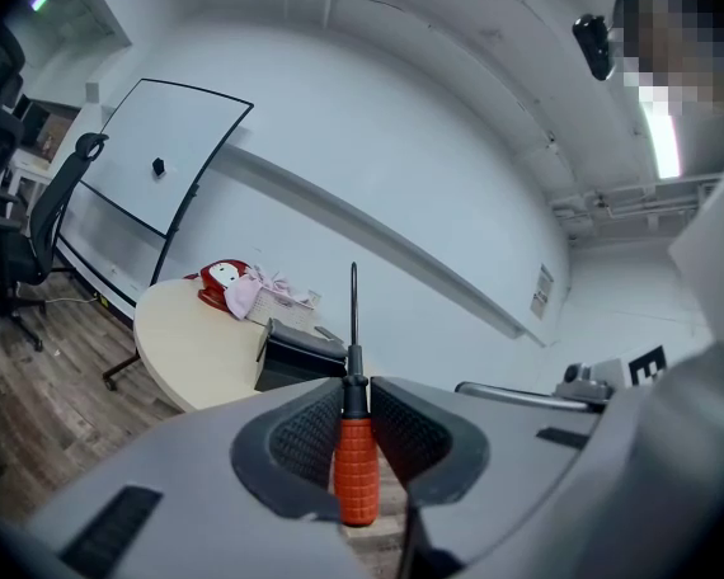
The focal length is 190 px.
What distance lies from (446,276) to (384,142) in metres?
1.037

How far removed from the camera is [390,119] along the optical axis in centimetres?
105.4

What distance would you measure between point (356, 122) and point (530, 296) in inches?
85.67

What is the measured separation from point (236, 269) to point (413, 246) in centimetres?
101.3

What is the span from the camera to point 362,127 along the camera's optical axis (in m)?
1.012

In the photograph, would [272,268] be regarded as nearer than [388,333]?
Yes

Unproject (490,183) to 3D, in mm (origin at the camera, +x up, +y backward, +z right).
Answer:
(890, -1335, 1109)

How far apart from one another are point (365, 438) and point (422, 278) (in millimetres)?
1320

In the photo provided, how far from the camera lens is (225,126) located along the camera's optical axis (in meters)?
0.676

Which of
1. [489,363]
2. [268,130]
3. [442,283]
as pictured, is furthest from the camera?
[489,363]

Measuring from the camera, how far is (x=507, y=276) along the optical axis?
146.2 cm

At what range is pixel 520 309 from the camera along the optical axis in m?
1.562

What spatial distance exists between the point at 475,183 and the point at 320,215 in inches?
48.74

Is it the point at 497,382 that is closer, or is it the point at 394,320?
the point at 394,320

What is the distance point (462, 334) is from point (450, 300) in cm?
33.8

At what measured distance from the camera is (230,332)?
48.2cm

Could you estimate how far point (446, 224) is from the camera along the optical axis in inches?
48.57

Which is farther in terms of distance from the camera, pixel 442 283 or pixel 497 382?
pixel 497 382

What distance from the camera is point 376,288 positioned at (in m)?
1.260

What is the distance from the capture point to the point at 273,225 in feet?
3.490

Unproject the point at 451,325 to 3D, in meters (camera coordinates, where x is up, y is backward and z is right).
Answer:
(-0.290, -1.442, 0.709)

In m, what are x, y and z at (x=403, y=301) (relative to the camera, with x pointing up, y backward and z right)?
(-0.085, -1.315, 0.286)

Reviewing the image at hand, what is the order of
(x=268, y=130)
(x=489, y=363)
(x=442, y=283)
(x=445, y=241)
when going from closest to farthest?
(x=268, y=130) < (x=445, y=241) < (x=442, y=283) < (x=489, y=363)
